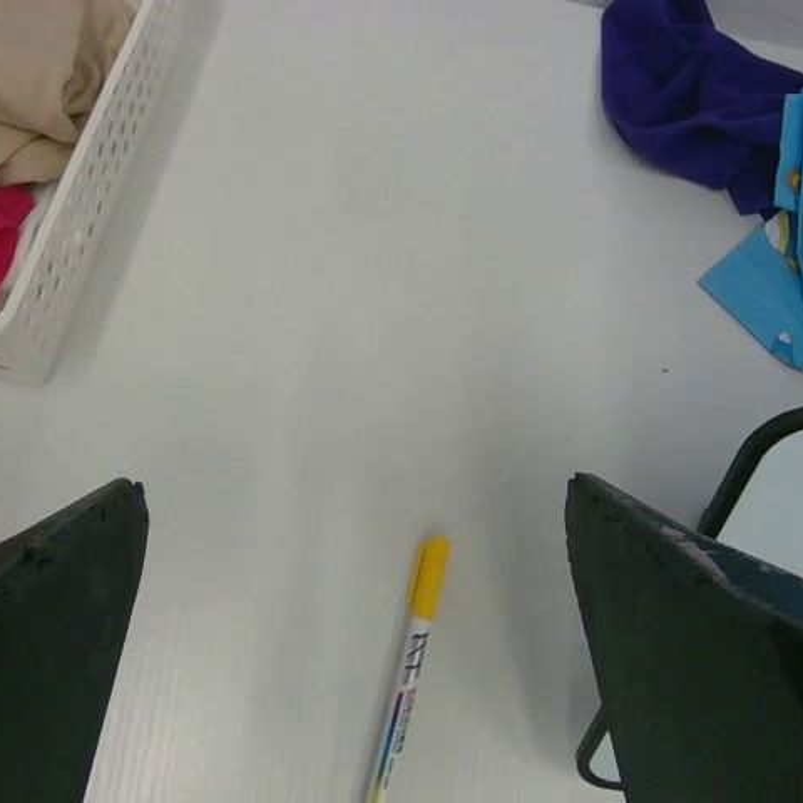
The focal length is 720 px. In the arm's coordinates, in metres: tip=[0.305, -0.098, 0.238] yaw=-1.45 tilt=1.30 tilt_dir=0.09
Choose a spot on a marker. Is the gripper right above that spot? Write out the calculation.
Marker: pixel (432, 559)
Going straight down, the gripper lands at: (300, 624)
Error right in the picture ≈ 0.065 m
Error up in the picture ≈ 0.031 m
Picture right, in the arm's axes = (cos(yaw), sin(yaw)) = (cos(-1.45), sin(-1.45)) = (0.121, -0.993)
Picture up, in the arm's axes = (-sin(yaw), cos(yaw)) = (0.993, 0.121)
Move = error right × picture right + error up × picture up = 0.065 × (0.121, -0.993) + 0.031 × (0.993, 0.121) = (0.039, -0.061) m
Goal = tip + move = (0.305, -0.098) + (0.039, -0.061) = (0.344, -0.159) m
Distance to move = √(0.039² + (-0.061)²) = 0.072 m
Lined up (within 0.02 m)? 0.072 ≥ 0.02, so no
